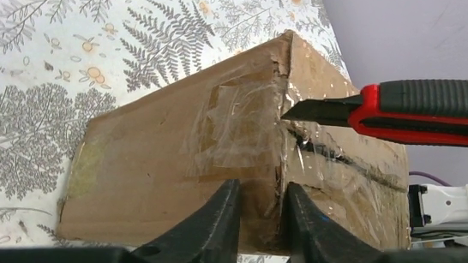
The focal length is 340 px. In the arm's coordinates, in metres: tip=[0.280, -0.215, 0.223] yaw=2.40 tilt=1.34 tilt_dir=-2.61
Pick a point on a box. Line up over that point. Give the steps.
Box: at (153, 158)
Where the gripper would land: (70, 218)
Gap right in the picture ≈ -0.010 m, after correcting for the viewing angle (in raw pixels, the point is right of the landing spot)
Gap up in the picture ≈ 0.025 m
Picture right, in the arm's axes = (cos(yaw), sin(yaw)) = (cos(2.40), sin(2.40)) = (-0.737, 0.675)
Picture up, in the arm's axes = (-sin(yaw), cos(yaw)) = (-0.675, -0.737)
Move = gap right × picture right + gap up × picture up = -0.010 × (-0.737, 0.675) + 0.025 × (-0.675, -0.737) = (-0.010, -0.025) m
Goal = tip + move = (0.280, -0.215) + (-0.010, -0.025) = (0.270, -0.240) m
Length of the move = √((-0.010)² + (-0.025)²) = 0.027 m
Lined up already (within 0.02 m)? 0.027 ≥ 0.02, so no
